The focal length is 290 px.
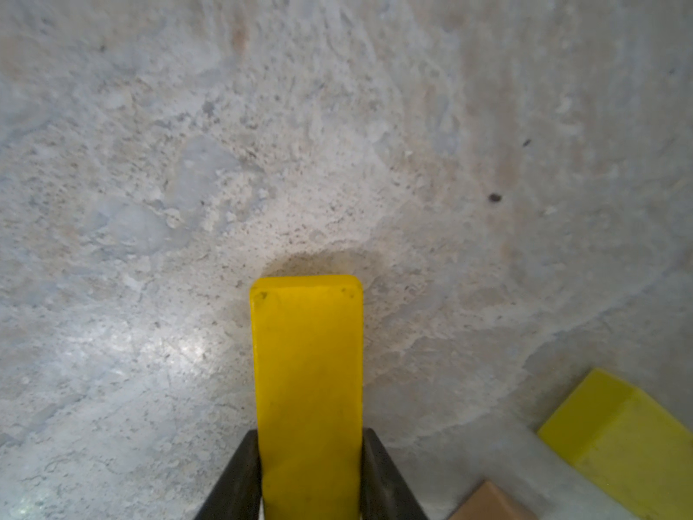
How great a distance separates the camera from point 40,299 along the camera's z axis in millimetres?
76

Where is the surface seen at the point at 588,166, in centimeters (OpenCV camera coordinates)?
(7.1, -2.6, 9.9)

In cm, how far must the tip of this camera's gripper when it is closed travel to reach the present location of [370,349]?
3.5

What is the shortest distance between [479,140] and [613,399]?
0.08m

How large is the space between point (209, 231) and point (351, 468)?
0.07m

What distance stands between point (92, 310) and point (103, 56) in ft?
0.22

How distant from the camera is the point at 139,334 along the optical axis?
0.271 ft

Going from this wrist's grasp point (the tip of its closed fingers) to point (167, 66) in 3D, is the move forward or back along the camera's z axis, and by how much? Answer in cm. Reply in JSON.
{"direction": "back", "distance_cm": 1.7}

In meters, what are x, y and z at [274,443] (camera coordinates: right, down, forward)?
(-0.020, 0.047, 0.075)

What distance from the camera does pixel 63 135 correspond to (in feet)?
0.24

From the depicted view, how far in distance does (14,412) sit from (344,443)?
4.26 inches

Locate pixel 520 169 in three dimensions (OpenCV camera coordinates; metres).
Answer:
(0.050, -0.025, 0.096)

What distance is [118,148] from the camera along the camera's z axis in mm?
75

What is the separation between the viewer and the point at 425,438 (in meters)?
0.10

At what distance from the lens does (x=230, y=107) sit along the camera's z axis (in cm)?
7.9

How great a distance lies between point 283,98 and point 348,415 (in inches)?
3.27

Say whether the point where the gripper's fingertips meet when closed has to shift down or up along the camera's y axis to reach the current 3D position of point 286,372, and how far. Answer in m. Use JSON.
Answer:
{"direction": "up", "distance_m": 0.028}

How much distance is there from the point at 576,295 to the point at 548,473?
62mm

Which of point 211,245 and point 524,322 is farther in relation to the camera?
point 524,322

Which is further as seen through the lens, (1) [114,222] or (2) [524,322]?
(2) [524,322]

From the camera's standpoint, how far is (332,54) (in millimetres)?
82

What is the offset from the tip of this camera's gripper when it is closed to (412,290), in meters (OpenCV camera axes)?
(0.033, -0.046, 0.004)

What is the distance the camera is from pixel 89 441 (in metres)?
0.08

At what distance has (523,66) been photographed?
9.2cm
